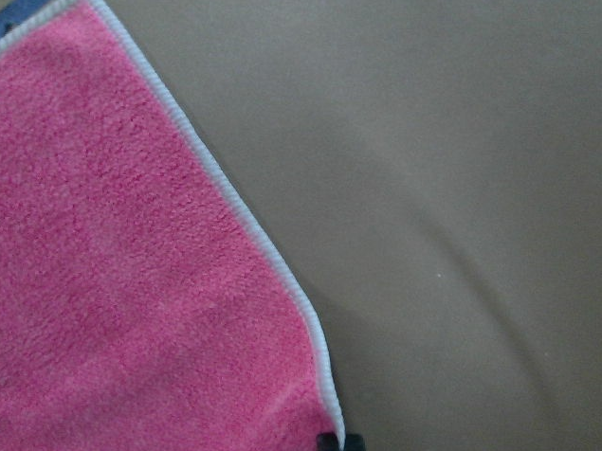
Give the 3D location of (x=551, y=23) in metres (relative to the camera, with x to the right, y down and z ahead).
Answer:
(0.100, -0.081, 0.174)

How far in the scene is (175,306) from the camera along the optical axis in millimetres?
176

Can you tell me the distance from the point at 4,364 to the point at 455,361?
0.182 metres

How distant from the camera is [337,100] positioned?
177mm

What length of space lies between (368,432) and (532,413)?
66 millimetres

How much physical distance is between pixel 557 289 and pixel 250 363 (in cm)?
12.7

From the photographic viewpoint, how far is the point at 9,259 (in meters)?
0.176

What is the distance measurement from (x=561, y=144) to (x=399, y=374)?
11.3 cm

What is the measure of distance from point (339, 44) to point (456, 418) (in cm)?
15.8

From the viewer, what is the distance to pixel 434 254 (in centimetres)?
17.7

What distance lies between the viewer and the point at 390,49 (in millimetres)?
176

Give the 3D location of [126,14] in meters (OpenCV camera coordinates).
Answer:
(-0.071, -0.086, 0.179)

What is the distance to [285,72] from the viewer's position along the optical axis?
0.582ft

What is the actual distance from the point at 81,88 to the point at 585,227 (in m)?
0.210

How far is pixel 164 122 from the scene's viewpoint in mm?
175

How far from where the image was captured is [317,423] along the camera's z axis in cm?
16.7

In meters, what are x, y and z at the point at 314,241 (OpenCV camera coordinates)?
(0.005, 0.006, 0.178)

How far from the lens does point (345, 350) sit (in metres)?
0.178
